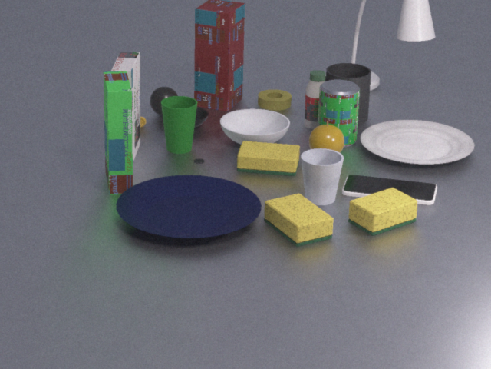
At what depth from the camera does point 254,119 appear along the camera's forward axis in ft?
8.489

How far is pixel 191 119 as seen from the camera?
2.459 meters

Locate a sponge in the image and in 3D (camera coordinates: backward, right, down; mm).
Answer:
(382, 211), at (-2193, 221, 44)

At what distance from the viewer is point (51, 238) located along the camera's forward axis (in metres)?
2.163

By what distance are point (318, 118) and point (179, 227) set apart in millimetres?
450

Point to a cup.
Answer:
(179, 123)

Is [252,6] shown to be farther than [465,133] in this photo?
Yes

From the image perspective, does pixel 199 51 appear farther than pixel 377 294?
Yes

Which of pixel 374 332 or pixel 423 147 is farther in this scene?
pixel 423 147

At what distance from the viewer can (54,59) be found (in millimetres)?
2927

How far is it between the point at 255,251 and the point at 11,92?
829mm

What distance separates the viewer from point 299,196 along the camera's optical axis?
2242 millimetres

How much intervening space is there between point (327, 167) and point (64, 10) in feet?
3.939

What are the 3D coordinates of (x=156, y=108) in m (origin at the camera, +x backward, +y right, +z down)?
(-2.623, -0.172, -0.147)

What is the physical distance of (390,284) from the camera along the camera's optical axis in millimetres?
2055

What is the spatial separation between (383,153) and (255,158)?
0.248 m

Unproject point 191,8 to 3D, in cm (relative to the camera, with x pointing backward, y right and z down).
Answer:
(-328.5, -13.1, -42.5)

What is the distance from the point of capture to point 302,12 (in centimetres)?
327.3

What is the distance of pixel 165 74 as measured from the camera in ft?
9.375
